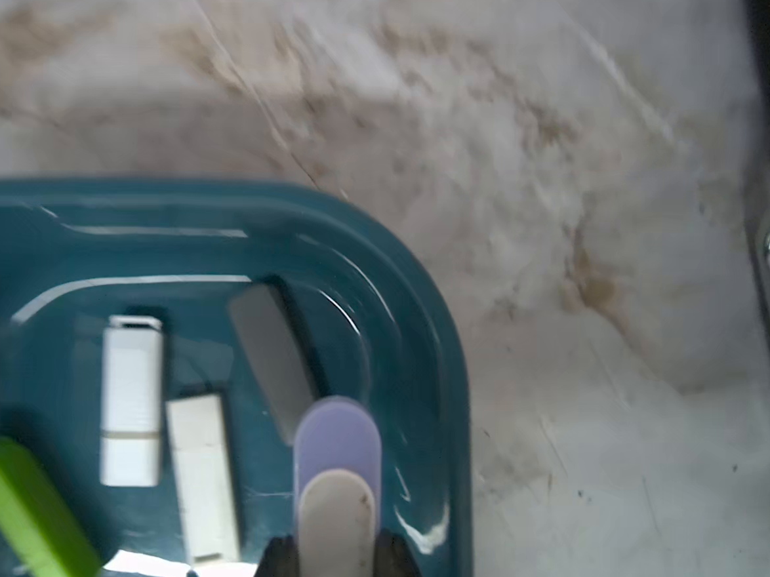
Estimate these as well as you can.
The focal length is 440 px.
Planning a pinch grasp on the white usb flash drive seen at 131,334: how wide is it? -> 2.1 cm
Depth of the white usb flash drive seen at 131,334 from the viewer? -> 15.3 cm
